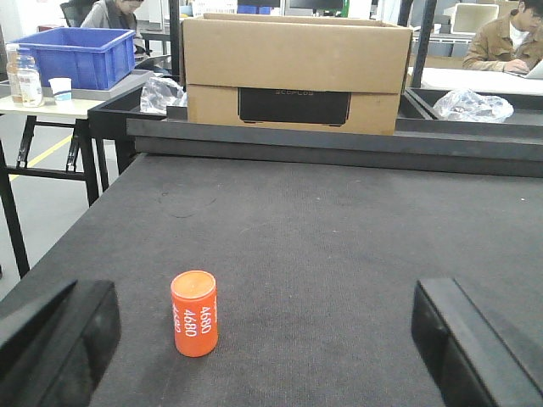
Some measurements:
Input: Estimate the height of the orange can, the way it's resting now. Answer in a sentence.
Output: It's 8.1 centimeters tall.
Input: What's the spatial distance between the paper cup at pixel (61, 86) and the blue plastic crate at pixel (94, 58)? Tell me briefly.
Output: Straight line: 15.3 centimeters.
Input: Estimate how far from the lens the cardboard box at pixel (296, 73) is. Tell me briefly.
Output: Estimated at 89.2 centimeters.
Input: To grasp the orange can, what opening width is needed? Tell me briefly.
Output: Roughly 4.4 centimeters.
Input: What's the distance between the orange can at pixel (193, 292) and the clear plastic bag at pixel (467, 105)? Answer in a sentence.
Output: My estimate is 155.6 centimeters.
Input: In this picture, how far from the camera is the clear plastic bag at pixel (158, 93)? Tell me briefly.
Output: 145.7 centimeters or so.
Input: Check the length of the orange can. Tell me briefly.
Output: About 8.9 centimeters.
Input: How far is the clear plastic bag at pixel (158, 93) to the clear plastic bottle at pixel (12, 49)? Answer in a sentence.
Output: That's roughly 49.6 centimeters.
